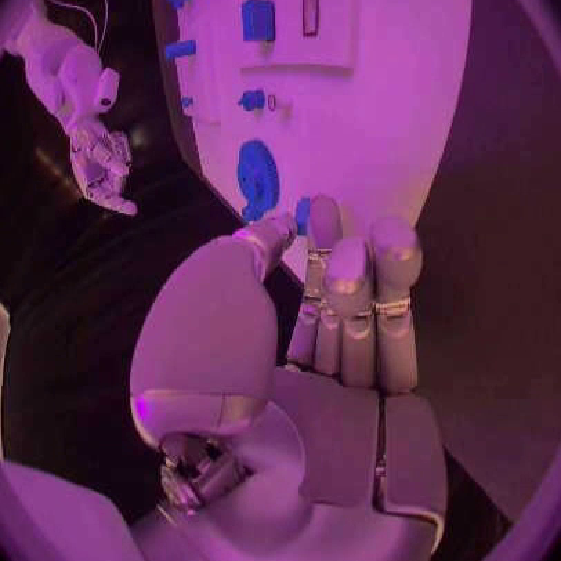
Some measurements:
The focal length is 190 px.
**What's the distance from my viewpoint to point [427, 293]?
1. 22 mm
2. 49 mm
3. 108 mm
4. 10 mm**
3. 108 mm

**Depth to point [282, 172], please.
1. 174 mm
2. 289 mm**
1. 174 mm

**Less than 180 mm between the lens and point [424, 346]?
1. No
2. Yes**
2. Yes

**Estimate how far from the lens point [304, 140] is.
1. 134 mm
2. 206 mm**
1. 134 mm

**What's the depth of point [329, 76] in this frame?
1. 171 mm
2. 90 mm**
2. 90 mm

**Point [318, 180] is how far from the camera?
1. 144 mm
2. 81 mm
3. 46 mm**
1. 144 mm

